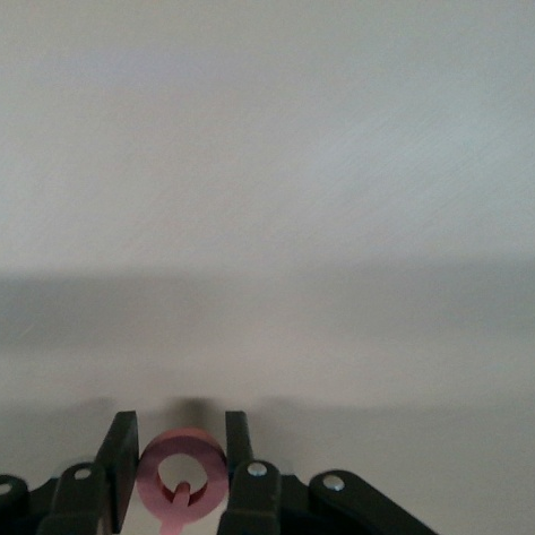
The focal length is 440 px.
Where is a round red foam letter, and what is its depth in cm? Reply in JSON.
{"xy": [180, 488], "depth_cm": 15.8}
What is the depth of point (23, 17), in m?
0.170
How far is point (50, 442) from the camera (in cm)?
18.5
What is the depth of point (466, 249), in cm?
17.2
